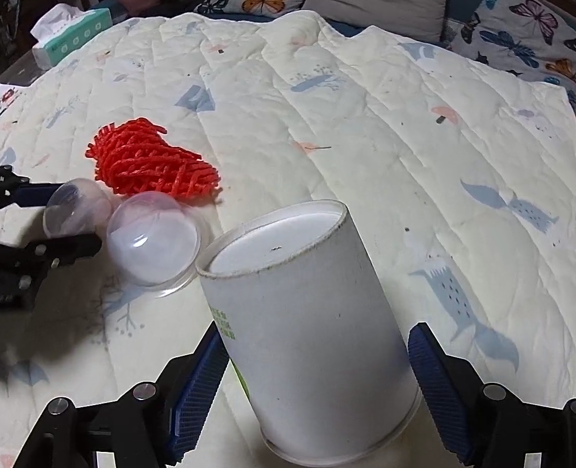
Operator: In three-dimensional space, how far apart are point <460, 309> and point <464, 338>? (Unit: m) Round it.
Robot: approximately 0.02 metres
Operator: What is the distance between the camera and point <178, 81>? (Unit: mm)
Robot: approximately 309 millimetres
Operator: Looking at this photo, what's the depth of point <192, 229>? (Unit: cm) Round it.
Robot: approximately 21 centimetres
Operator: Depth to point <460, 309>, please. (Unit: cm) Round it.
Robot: approximately 17 centimetres
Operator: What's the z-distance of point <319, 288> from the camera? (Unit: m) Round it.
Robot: approximately 0.09 metres
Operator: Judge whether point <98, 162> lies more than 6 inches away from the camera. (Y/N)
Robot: Y
